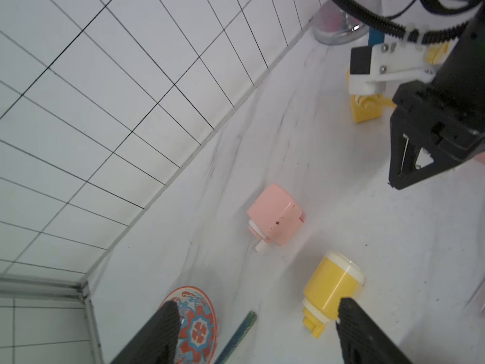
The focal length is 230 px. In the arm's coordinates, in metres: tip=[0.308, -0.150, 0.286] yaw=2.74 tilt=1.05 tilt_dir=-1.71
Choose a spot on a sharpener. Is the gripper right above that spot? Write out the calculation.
Sharpener: at (331, 290)
Spot straight below the gripper: (322, 315)
Gap right in the image ≈ 0.014 m
Gap up in the image ≈ 0.021 m
Image right, in the arm's axes = (cos(yaw), sin(yaw)) = (cos(2.74), sin(2.74)) = (-0.920, 0.391)
Image up, in the arm's axes = (-sin(yaw), cos(yaw)) = (-0.391, -0.920)
Move = gap right · image right + gap up · image up = 0.014 · (-0.920, 0.391) + 0.021 · (-0.391, -0.920) = (-0.021, -0.014) m
Goal = tip + move = (0.308, -0.150) + (-0.021, -0.014) = (0.287, -0.164) m
Distance to move = √((-0.021)² + (-0.014)²) = 0.025 m
Lined up (within 0.02 m)? 0.025 ≥ 0.02, so no
